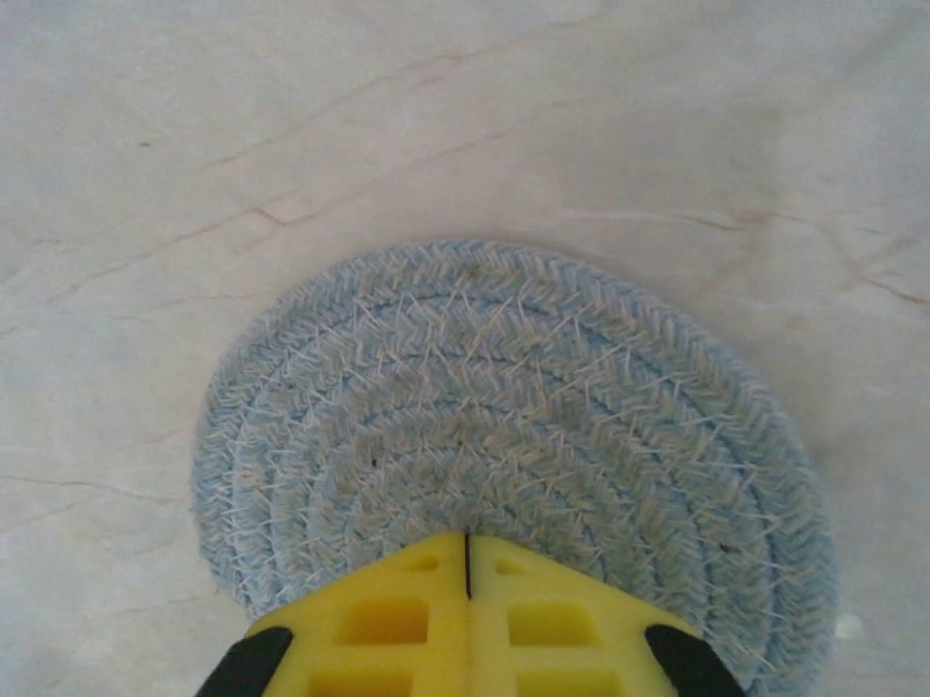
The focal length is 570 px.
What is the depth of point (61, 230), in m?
0.11
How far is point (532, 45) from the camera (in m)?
0.08
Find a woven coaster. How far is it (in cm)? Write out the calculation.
Pixel: (483, 388)
Edge pixels: (206, 403), (820, 500)
Apparent size = √((820 − 206)² + (500 − 403)²) = 622 px
True size ≈ 10.2 cm
Depth = focal length × true size / apparent size = 570 × 10.2 / 622 = 9.3 cm
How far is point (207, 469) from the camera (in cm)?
11.0
